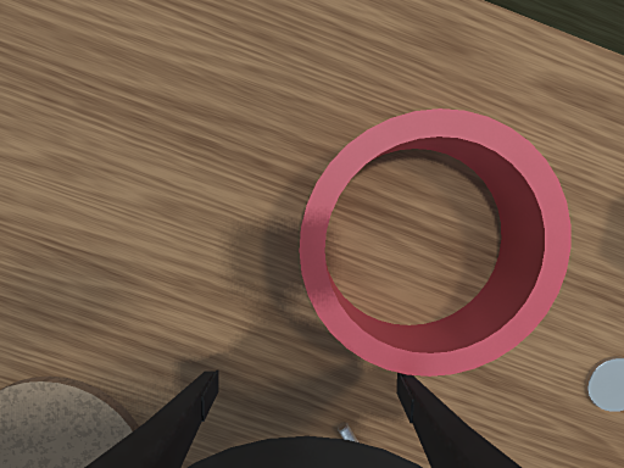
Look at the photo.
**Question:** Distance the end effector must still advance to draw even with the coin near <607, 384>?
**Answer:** 1.8 cm along the approach axis.

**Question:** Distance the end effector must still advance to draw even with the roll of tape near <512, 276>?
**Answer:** 0.8 cm along the approach axis.

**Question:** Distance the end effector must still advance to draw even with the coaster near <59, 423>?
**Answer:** 1.9 cm along the approach axis.

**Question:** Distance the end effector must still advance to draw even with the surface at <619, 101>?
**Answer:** 1.8 cm along the approach axis.

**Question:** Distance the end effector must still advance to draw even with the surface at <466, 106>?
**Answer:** 1.9 cm along the approach axis.

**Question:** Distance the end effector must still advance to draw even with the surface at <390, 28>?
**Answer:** 1.9 cm along the approach axis.

